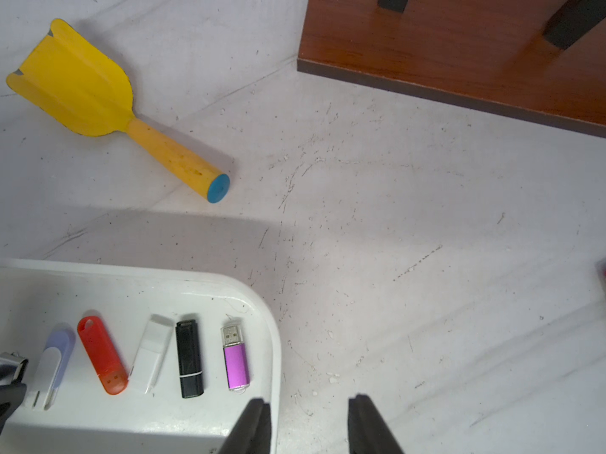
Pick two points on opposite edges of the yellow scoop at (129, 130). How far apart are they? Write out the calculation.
Physical span ≈ 20.5 cm
Opposite edges: (32, 51), (217, 201)
Span in pixels = sqrt((217 - 32)^2 + (201 - 51)^2) = 238 px
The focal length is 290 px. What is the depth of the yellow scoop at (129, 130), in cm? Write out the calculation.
Distance from the camera = focal length * physical span / span in pixels = 290 * 20.5 / 238 = 25.0 cm
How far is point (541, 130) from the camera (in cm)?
27.4
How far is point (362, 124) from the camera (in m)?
0.269
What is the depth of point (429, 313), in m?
0.254
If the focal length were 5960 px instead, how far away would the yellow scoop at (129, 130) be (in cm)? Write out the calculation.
Distance from the camera = focal length * physical span / span in pixels = 5960 * 20.5 / 238 = 513.4 cm
